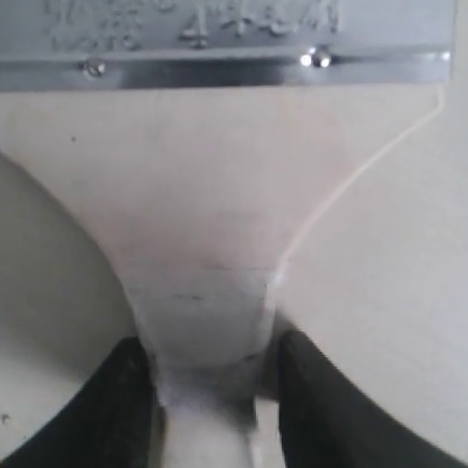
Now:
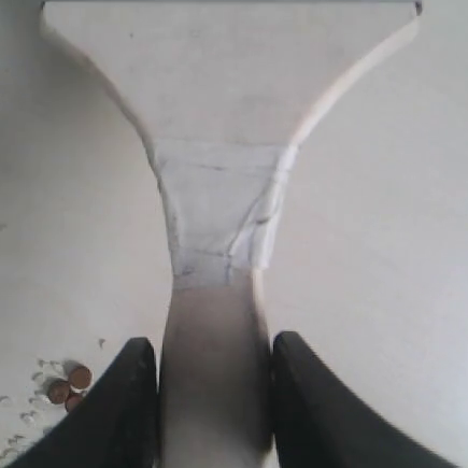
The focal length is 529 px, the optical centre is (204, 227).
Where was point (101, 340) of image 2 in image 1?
[4, 416]
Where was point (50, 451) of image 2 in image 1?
on the gripper
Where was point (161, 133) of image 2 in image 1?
moved
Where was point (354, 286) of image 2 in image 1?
[355, 355]
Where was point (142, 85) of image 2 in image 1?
moved
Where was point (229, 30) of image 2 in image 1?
moved
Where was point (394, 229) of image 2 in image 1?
[415, 276]
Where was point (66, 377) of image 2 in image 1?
out of view
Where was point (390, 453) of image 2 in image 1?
on the gripper
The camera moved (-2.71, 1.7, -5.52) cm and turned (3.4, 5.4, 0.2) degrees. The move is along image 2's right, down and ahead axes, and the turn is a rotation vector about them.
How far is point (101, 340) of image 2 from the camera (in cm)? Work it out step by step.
In image 1: (4, 416)
Lens distortion: small
Corrected for the turn = (4, 416) rotated by (-3.4, -5.4, -0.2) degrees = (-60, 462)
Shift in x = -60 - 101 = -161 px
Pixels from centre = -60 - 204 = -264 px
Depth = (focal length * move right - pixels from centre * move ahead) / shift = (529 * (-2.71) - (-264) * (-5.52)) / (-161) = (-1433.59 - 1457.28) / (-161) = -2890.87 / (-161) = 18.0 cm
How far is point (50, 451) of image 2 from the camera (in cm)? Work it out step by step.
In image 1: it moves with the camera, so can't triangulate
Depth ≈ 7.1 cm
